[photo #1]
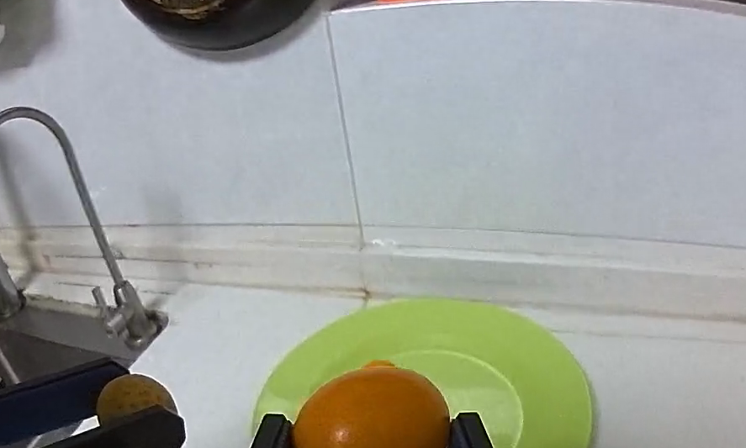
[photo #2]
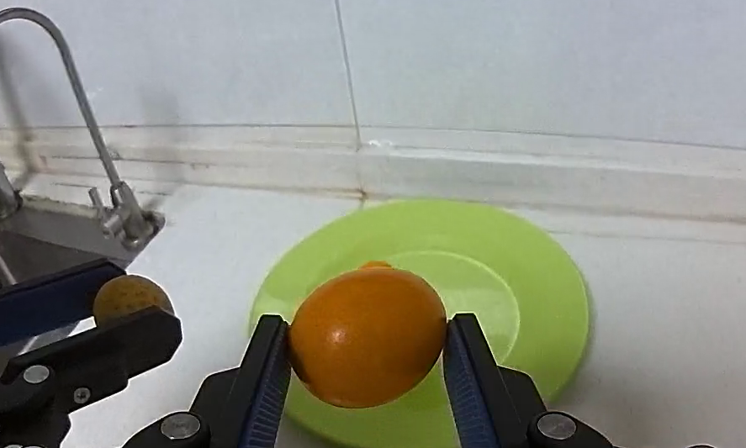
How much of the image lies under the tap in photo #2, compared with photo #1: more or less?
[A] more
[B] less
A

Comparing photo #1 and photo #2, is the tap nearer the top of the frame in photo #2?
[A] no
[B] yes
B

